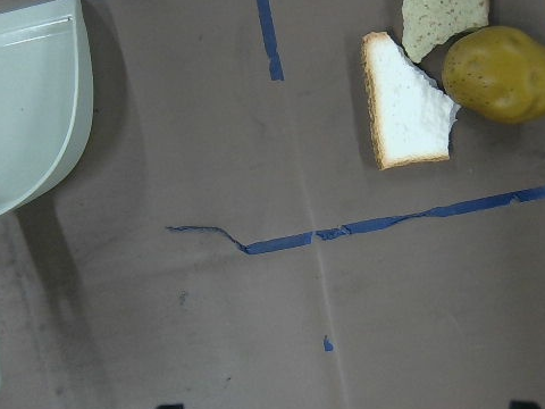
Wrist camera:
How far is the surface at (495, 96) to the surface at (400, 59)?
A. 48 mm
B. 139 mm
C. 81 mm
C
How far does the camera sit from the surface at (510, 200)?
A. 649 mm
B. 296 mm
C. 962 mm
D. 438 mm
D
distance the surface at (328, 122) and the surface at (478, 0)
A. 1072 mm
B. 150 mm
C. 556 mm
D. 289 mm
B
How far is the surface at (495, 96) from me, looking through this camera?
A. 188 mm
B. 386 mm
B
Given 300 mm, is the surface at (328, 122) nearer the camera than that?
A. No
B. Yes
A
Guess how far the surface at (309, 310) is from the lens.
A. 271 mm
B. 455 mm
B
